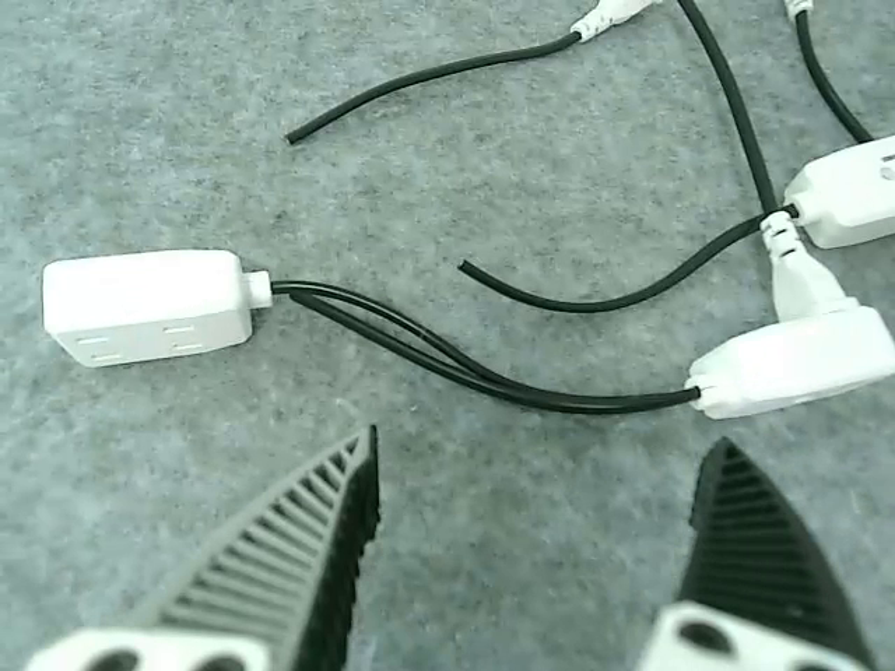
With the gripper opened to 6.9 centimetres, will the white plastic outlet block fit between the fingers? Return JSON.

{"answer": true}

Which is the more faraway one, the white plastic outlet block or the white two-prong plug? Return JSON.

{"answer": "white two-prong plug"}

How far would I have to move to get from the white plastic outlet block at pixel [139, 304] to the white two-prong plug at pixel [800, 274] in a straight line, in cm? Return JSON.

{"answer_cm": 19.4}

